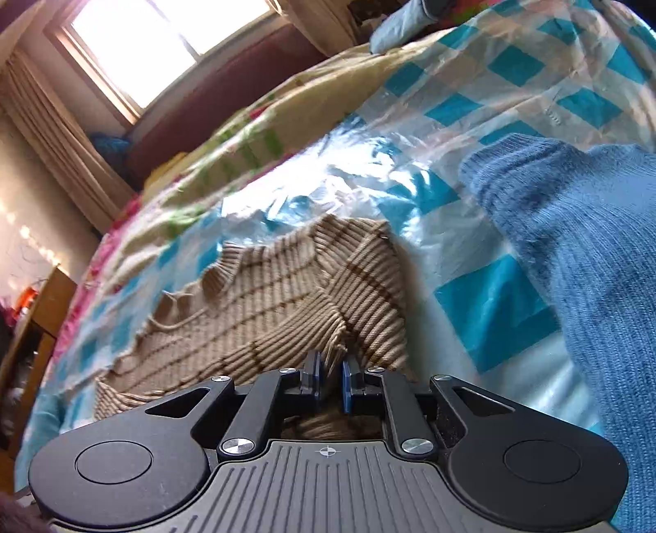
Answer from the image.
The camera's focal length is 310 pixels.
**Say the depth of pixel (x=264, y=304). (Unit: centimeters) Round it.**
about 23 centimeters

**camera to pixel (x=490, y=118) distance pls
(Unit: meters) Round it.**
about 0.23 meters

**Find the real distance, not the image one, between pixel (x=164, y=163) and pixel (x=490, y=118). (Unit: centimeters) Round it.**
about 215 centimeters

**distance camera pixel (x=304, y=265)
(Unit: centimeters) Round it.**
about 23 centimeters

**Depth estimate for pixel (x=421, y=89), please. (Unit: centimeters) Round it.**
about 30 centimeters

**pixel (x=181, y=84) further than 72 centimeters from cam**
yep

